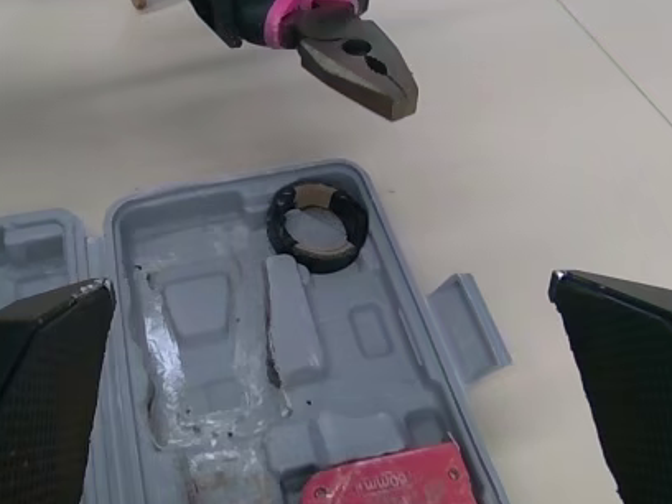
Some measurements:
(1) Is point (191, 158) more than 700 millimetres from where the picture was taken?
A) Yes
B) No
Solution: B) No
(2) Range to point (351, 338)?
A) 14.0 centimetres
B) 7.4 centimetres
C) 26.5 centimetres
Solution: C) 26.5 centimetres
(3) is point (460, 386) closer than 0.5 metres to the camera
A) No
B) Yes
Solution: B) Yes
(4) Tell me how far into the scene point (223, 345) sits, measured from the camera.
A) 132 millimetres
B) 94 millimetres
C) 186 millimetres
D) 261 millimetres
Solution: D) 261 millimetres
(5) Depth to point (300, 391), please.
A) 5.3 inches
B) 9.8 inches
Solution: B) 9.8 inches
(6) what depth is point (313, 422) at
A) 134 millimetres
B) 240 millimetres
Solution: B) 240 millimetres
